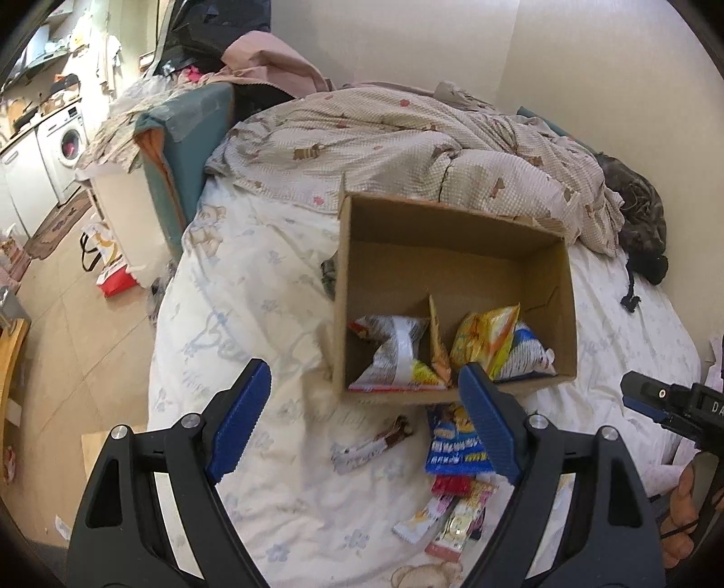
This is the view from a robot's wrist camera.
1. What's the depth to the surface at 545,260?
324 millimeters
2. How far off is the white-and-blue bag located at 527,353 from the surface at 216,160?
693 millimeters
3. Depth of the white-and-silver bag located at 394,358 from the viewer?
253 millimeters
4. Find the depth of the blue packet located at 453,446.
234 millimeters
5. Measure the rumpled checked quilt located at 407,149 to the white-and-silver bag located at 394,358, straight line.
442 millimeters
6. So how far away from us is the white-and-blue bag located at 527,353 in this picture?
272 millimeters
